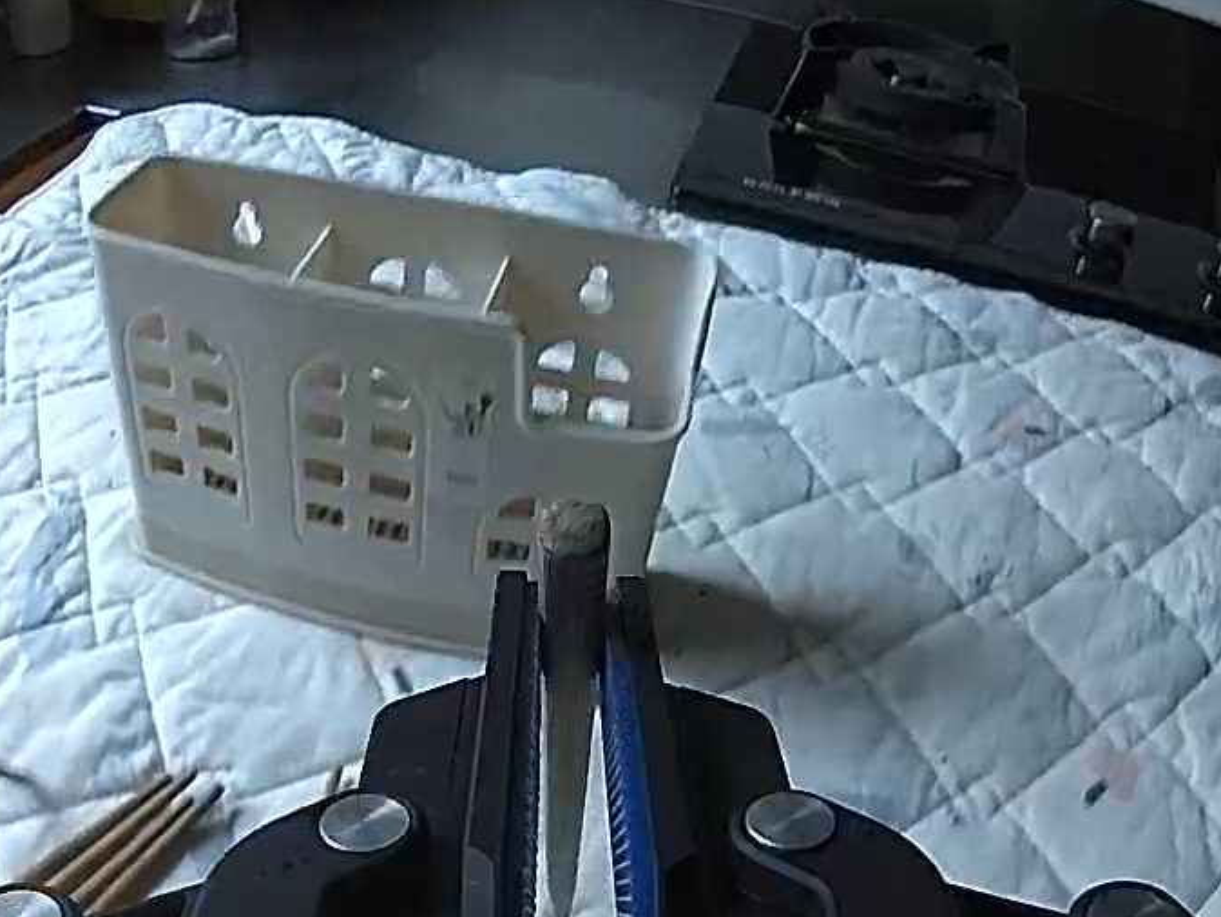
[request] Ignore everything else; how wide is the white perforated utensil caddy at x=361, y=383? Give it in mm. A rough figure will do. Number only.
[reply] 183
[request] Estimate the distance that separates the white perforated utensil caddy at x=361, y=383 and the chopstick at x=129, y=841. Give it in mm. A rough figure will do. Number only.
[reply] 160
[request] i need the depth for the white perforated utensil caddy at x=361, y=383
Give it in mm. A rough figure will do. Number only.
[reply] 326
